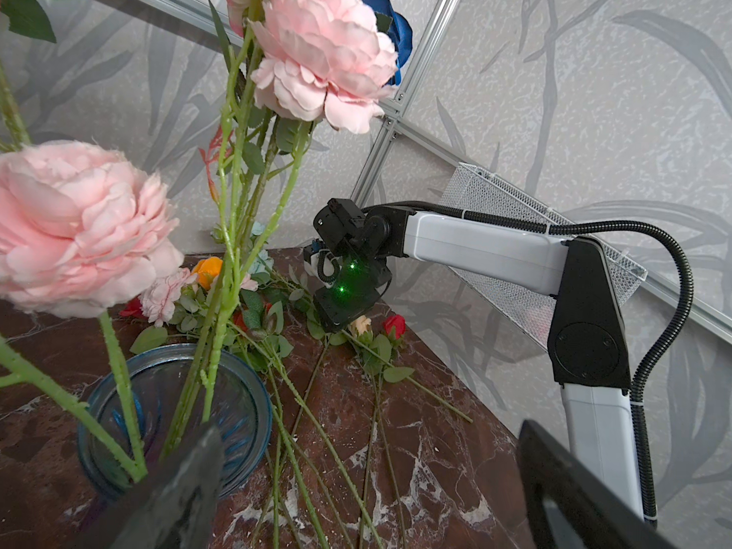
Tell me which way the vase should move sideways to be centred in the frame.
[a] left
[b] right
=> b
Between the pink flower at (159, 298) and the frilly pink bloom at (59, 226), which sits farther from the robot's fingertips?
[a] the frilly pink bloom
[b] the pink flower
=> b
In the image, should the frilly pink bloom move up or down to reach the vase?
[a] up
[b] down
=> b
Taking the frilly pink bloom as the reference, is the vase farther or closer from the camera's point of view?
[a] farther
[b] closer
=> a
